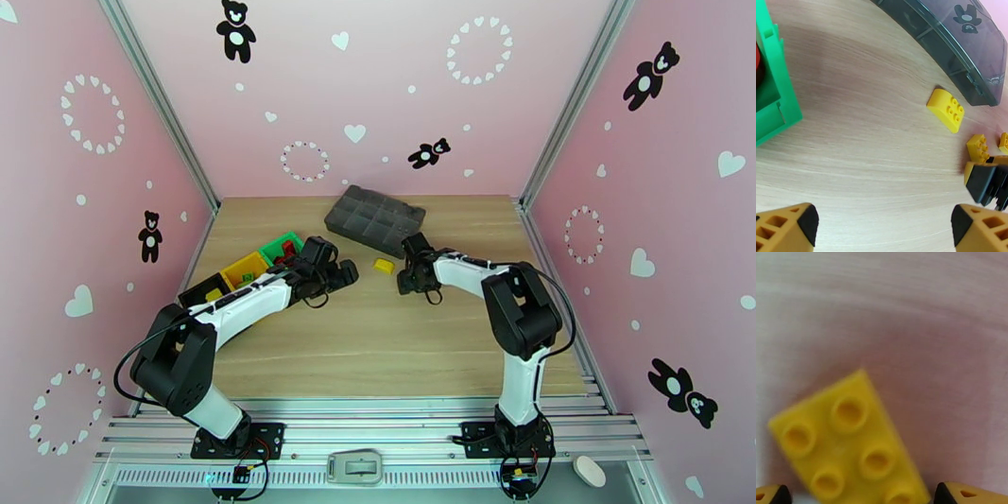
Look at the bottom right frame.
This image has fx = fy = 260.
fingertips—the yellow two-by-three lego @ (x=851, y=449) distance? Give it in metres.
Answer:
0.032 metres.
